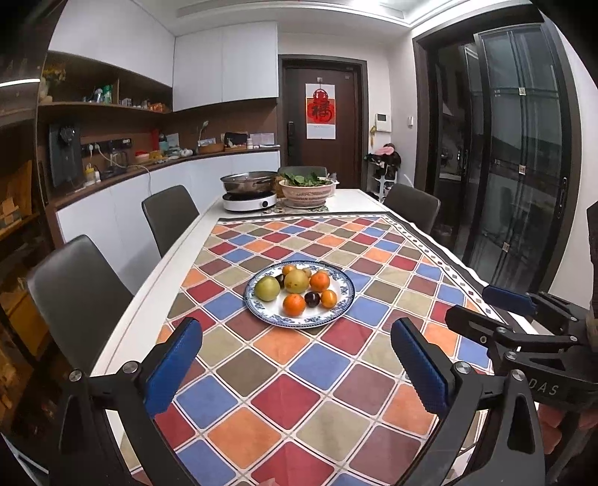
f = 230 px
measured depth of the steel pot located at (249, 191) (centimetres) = 92.8
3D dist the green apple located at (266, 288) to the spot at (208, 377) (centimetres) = 19.3
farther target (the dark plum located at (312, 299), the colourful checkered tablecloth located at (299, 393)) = dark plum
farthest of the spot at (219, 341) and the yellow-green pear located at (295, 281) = yellow-green pear located at (295, 281)
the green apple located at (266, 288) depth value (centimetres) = 42.0
